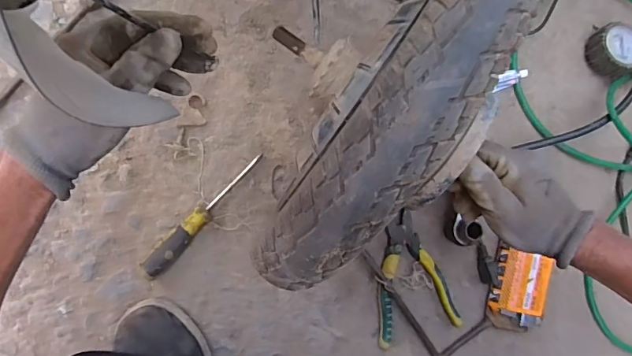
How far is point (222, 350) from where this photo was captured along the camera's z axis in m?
0.553

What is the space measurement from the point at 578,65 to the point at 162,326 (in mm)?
646

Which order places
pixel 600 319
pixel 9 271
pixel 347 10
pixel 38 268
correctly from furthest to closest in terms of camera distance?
pixel 600 319 > pixel 347 10 > pixel 38 268 > pixel 9 271

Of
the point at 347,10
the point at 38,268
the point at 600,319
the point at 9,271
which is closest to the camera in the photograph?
the point at 9,271

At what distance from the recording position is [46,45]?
28.7cm

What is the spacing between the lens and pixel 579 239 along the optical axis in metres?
0.396

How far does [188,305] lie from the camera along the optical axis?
0.552 metres

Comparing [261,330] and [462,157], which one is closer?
[462,157]

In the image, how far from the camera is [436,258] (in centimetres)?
59.9

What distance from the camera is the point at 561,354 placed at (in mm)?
657

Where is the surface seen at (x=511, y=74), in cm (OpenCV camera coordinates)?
(26.2, -13.9, 61.6)

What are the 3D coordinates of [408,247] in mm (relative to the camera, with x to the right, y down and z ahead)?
(120, 90, 593)

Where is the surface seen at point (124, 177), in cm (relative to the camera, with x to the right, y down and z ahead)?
(-22.5, 0.0, 54.0)

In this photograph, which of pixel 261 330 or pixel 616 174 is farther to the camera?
pixel 616 174

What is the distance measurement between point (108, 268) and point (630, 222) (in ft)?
2.354

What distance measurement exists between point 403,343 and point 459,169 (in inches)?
13.21

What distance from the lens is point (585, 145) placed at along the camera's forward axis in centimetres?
70.1

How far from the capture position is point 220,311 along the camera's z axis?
1.804 feet

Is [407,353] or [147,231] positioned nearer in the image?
[147,231]

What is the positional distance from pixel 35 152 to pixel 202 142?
0.860 ft

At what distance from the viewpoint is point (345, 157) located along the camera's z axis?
24.6 centimetres

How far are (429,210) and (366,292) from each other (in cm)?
13.4

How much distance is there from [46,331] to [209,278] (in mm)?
188
